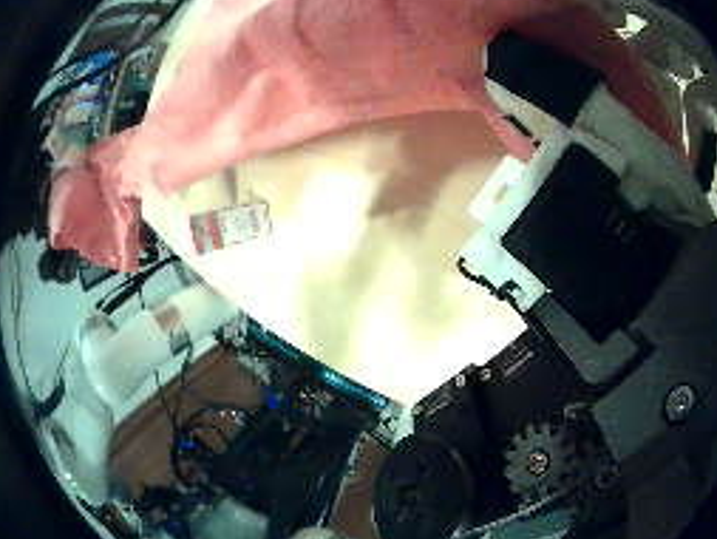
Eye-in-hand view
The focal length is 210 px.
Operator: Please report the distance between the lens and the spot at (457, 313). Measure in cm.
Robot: Approx. 19.2 centimeters.
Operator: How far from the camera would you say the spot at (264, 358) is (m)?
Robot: Approx. 0.475 meters.
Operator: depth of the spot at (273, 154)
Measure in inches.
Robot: Approx. 8.5 inches.
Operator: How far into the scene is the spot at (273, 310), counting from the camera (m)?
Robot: Approx. 0.302 meters.
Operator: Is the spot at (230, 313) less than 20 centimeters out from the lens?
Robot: No.
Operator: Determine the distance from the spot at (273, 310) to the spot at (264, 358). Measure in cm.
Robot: Approx. 25.3 centimeters.
